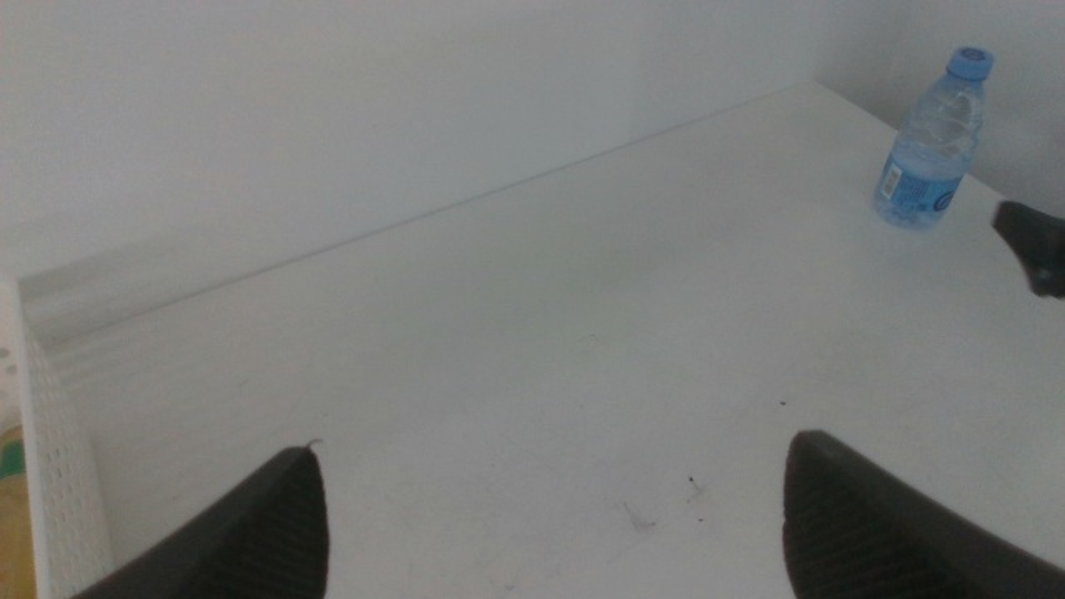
| grip width for the bottle (centimeters) | 6.3 |
| the bottle longest dimension (centimeters) | 15.8 |
| viewer distance to the bottle (centimeters) | 63.5 |
